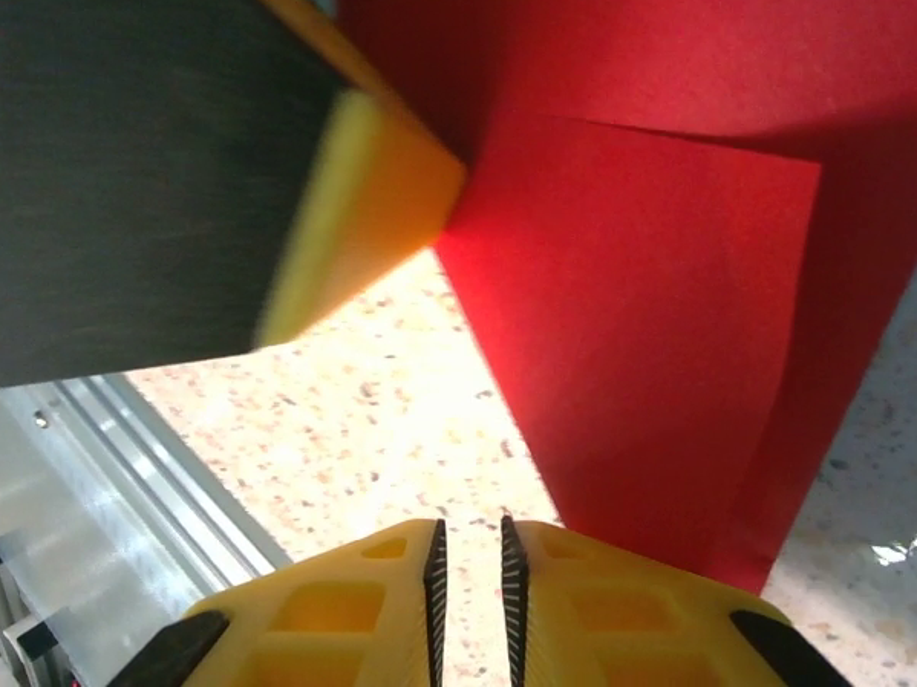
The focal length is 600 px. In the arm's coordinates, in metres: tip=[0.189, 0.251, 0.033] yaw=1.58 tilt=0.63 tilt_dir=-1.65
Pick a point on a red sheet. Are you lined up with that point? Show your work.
Red sheet: at (809, 55)
Going straight down, the gripper lands at: (555, 465)
Error right in the image ≈ 0.030 m
Error up in the image ≈ 0.070 m
Image right, in the arm's axes = (cos(yaw), sin(yaw)) = (cos(1.58), sin(1.58)) = (-0.009, 1.000)
Image up, in the arm's axes = (-sin(yaw), cos(yaw)) = (-1.000, -0.009)
Move = error right × image right + error up × image up = 0.030 × (-0.009, 1.000) + 0.070 × (-1.000, -0.009) = (-0.070, 0.029) m
Target = tip + move = (0.189, 0.251) + (-0.070, 0.029) = (0.119, 0.280) m
Distance to move = √((-0.070)² + 0.029²) = 0.076 m
Lined up (within 0.02 m)? 0.076 ≥ 0.02, so no
